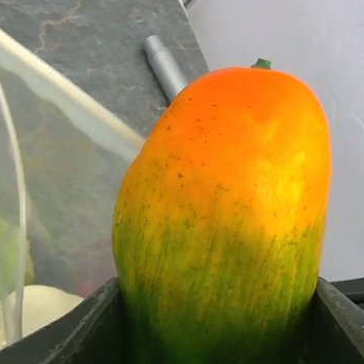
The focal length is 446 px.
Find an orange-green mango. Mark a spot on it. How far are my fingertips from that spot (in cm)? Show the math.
Where the fingertips would meet: pixel (219, 290), depth ≈ 14.9 cm
Orange-green mango: pixel (219, 244), depth ≈ 10.7 cm
Ahead = object depth − fingertip depth = 10.7 − 14.9 = -4.2 cm
Right of the fingertips ≈ 0.1 cm
Down from the fingertips ≈ -1.6 cm
Straight-line distance = √(ahead² + right² + down²) = √((-4.2)² + 0.1² + (-1.6)²) = 4.5 cm
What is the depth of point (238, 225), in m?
0.106
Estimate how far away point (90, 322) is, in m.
0.103
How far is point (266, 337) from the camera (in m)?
0.116
